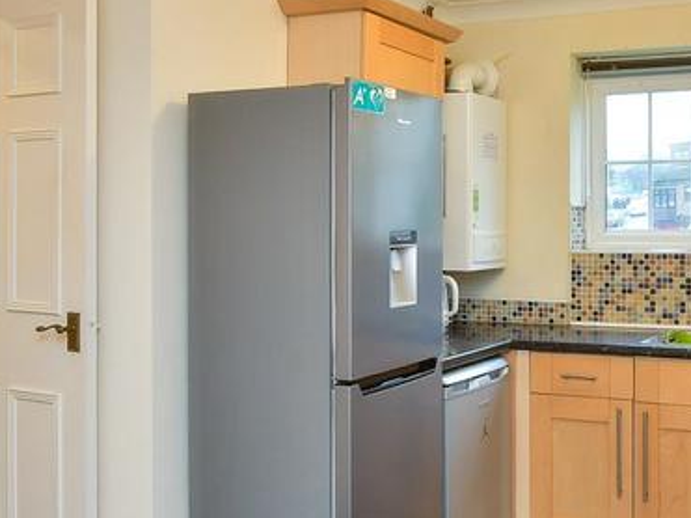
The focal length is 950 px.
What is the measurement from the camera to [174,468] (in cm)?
305

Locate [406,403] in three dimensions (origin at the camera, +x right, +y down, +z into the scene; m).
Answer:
(0.21, 0.45, 3.03)

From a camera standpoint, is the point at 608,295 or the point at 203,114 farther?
the point at 608,295

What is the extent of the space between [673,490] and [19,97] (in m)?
2.65

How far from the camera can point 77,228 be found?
2.95 meters

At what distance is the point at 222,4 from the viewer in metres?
3.18

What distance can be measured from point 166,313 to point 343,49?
3.65ft

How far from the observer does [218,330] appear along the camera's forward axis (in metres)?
2.97

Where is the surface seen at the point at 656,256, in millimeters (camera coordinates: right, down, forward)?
(1366, -13, 4032)

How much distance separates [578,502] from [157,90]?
222 centimetres

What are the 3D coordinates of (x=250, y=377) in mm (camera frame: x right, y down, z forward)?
(-268, 350, 2910)

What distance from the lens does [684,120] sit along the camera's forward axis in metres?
4.04

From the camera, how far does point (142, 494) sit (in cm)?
298

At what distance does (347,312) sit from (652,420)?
1.46 metres

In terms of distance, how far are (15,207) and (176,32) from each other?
0.74 meters

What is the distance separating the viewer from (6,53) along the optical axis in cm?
311

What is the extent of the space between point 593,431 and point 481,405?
1.65ft

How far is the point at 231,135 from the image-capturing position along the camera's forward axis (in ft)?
9.57

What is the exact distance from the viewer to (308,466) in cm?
281
